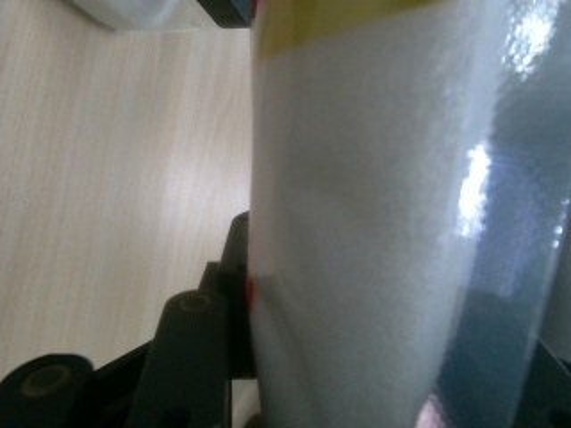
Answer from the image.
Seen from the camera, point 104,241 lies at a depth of 9.0 inches.
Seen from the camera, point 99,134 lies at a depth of 8.4 inches.
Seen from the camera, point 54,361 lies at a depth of 2.4 inches.
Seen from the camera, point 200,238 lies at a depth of 13.2 inches.
